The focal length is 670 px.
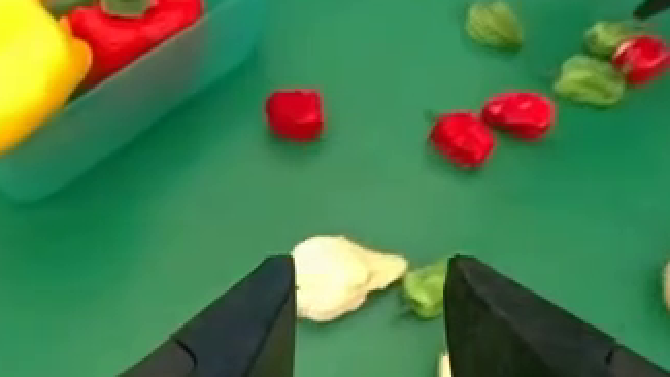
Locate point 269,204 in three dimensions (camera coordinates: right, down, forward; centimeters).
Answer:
(-3.6, 0.9, 36.0)

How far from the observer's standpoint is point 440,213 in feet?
1.211

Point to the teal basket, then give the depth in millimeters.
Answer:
(176, 58), 340 millimeters

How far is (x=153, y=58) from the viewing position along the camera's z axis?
0.324 m

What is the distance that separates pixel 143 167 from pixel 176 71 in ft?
0.188

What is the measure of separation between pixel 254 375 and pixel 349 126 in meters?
0.325

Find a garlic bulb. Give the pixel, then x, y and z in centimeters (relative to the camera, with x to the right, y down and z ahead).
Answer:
(337,275), at (0.0, 4.0, 31.4)

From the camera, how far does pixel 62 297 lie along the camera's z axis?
1.067 ft

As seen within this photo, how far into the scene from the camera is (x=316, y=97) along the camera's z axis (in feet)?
1.213

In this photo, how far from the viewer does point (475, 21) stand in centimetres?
42.2

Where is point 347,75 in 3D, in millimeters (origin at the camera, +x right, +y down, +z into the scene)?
(7, -69, 407)

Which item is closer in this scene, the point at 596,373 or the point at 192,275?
the point at 596,373

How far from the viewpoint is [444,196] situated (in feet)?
1.227

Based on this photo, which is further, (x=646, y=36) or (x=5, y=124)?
(x=646, y=36)

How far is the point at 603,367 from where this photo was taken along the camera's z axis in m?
0.068

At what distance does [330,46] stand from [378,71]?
3.4 centimetres

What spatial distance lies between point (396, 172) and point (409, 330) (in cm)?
9.0

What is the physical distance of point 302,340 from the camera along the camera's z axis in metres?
0.328

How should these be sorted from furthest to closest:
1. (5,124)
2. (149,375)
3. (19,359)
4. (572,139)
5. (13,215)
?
1. (572,139)
2. (13,215)
3. (19,359)
4. (5,124)
5. (149,375)
